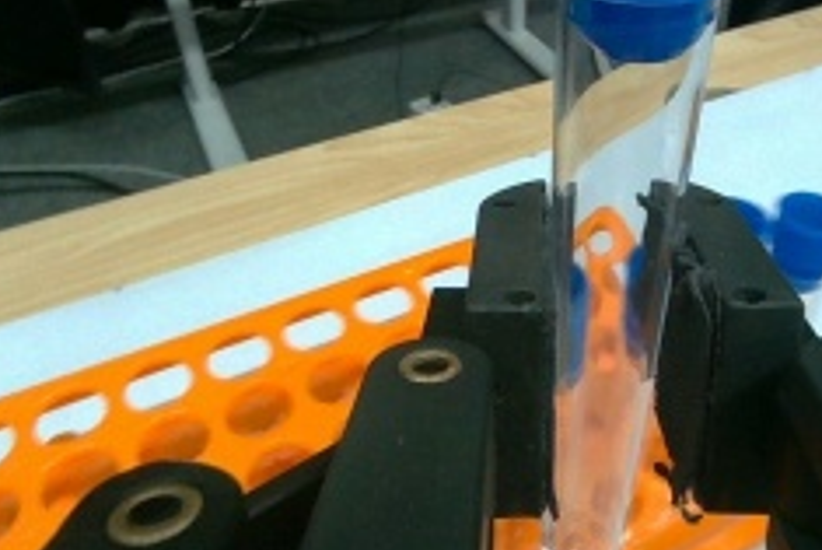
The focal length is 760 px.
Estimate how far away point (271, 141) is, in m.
1.55
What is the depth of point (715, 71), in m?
0.51
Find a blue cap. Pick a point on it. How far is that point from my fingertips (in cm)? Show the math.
Where the fingertips would meet: pixel (593, 272), depth ≈ 11.4 cm
Blue cap: pixel (813, 222), depth ≈ 16.5 cm
Forward = object depth - fingertip depth = 16.5 - 11.4 = 5.1 cm
Right of the fingertips ≈ 5.2 cm
Down from the fingertips ≈ -0.7 cm
Straight-line distance = √(forward² + right² + down²) = √(5.1² + 5.2² + (-0.7)²) = 7.3 cm
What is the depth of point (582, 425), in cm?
8.5
